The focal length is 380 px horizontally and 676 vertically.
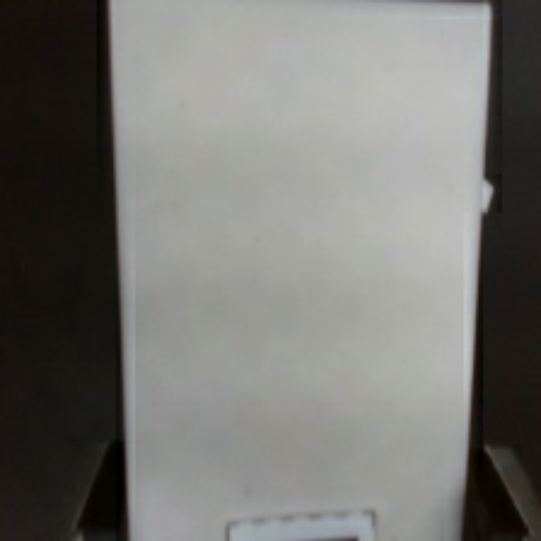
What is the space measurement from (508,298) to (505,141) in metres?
0.054

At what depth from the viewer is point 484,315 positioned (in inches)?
9.29

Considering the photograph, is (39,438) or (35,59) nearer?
(35,59)

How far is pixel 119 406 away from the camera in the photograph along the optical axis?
0.238 metres

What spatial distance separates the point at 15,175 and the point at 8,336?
0.056 metres

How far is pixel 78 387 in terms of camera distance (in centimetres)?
23.5

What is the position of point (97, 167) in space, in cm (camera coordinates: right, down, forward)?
(-10.1, -3.2, 21.9)

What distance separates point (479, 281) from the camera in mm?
233

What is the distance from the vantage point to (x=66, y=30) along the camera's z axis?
20.9 centimetres

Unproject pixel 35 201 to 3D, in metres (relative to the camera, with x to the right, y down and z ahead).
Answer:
(-0.138, -0.021, 0.220)

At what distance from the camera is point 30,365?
0.233m

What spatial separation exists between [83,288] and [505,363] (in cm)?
26.0

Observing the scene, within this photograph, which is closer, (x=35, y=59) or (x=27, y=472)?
(x=35, y=59)

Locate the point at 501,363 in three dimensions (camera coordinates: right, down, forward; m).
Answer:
(0.142, 0.034, 0.240)

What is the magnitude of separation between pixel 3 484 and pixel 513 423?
0.327m

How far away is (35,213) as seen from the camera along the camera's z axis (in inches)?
8.71

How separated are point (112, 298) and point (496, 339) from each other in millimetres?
236

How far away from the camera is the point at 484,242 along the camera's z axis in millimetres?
230

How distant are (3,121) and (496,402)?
0.309 m

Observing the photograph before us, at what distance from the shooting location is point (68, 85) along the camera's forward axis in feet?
0.699
